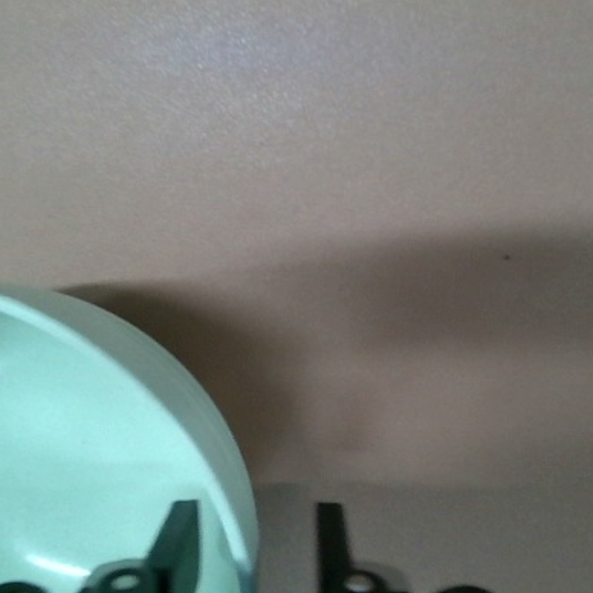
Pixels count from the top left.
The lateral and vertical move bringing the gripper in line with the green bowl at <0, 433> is 8 cm to the left and 2 cm up.
